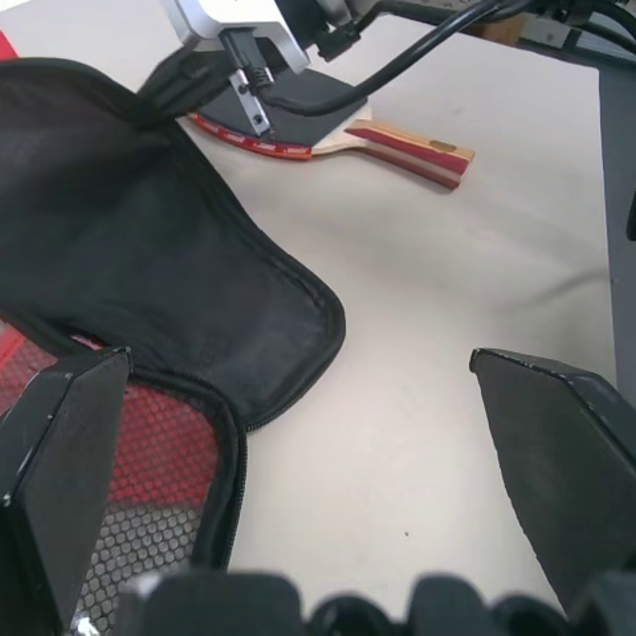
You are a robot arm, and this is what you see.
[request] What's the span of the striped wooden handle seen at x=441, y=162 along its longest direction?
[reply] 8.0 cm
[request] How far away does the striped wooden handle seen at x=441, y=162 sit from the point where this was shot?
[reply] 38.6 cm
